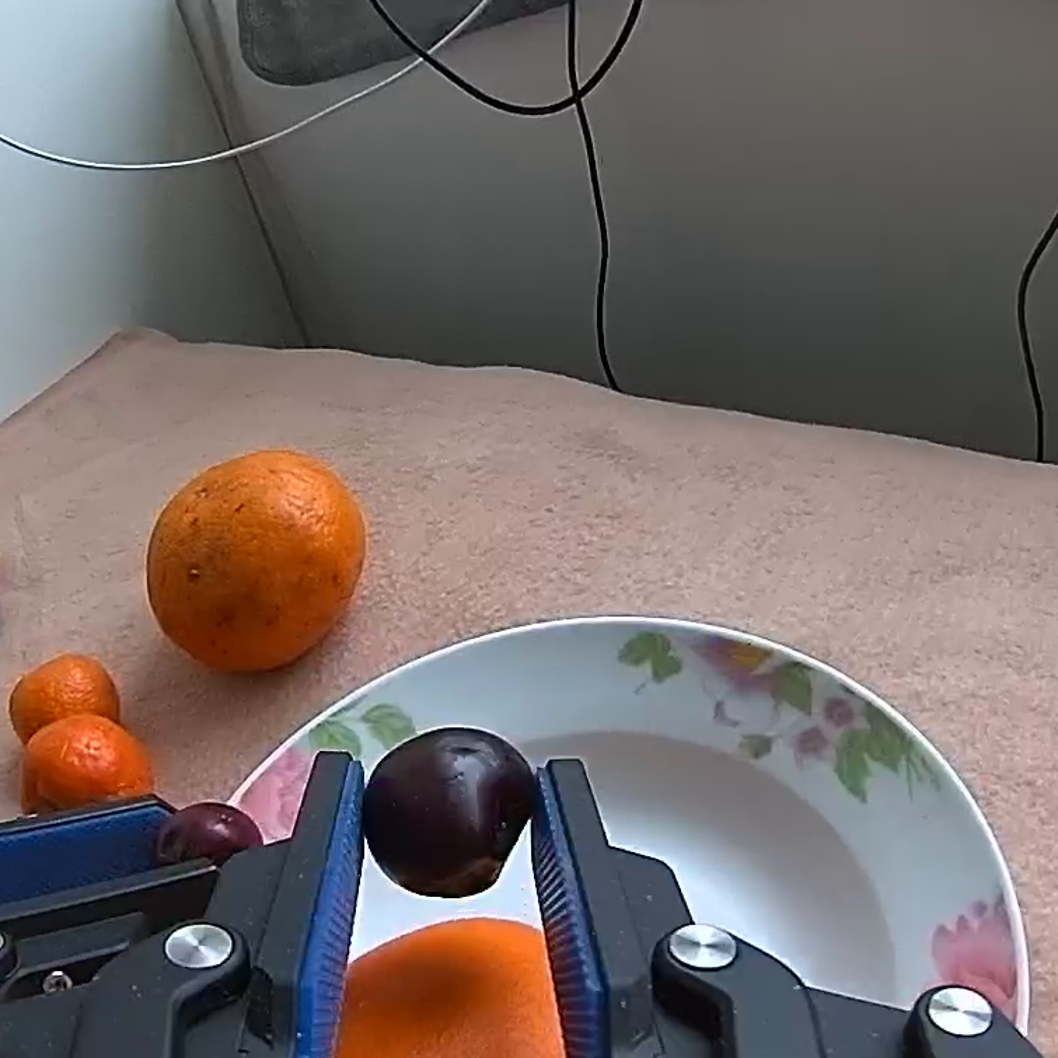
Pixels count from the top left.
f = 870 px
the dark cherry at x=450, y=795-the floral plate closer to camera: The dark cherry
range the floral plate at x=809, y=820 to the dark cherry at x=450, y=795: 10.3 cm
width of the dark cherry at x=450, y=795: 2.1 cm
the orange at x=257, y=548 width: 6.9 cm
